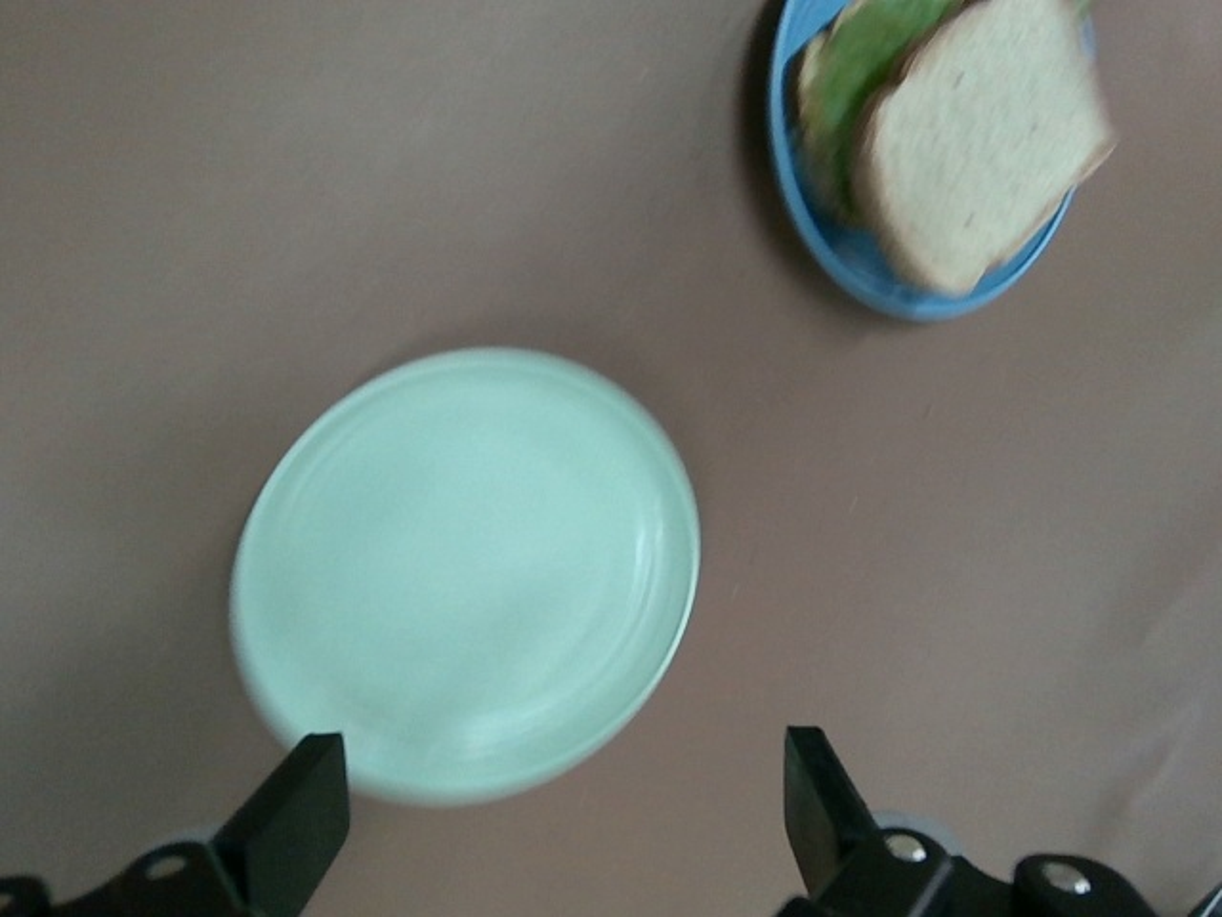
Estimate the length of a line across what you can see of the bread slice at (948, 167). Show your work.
Actual size ≈ 13.7 cm
Edges: (878, 238), (1079, 37)
Size in pixels = √((1079 - 878)² + (238 - 37)²) = 284 px
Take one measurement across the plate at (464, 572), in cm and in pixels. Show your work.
Actual size ≈ 20.0 cm
Edges: (285, 457), (649, 693)
Size in pixels = √((649 - 285)² + (693 - 457)²) = 434 px
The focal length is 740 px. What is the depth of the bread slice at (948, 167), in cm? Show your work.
Depth = focal length × actual size / size in pixels = 740 × 13.7 / 284 = 35.7 cm
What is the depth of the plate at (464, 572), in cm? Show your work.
Depth = focal length × actual size / size in pixels = 740 × 20.0 / 434 = 34.1 cm
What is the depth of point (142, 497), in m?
0.285
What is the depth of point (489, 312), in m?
0.320
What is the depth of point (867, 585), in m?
0.434
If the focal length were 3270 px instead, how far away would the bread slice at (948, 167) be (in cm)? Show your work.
Depth = focal length × actual size / size in pixels = 3270 × 13.7 / 284 = 157.7 cm
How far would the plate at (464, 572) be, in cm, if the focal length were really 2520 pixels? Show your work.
Depth = focal length × actual size / size in pixels = 2520 × 20.0 / 434 = 116.1 cm
